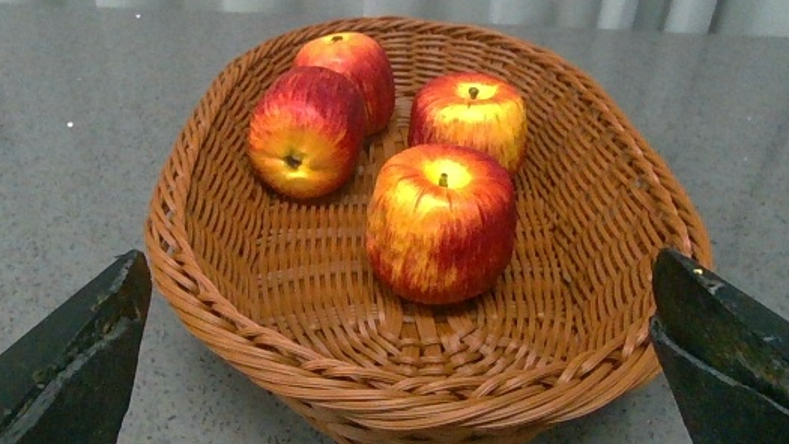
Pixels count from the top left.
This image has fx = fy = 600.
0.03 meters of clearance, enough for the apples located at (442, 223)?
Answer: No.
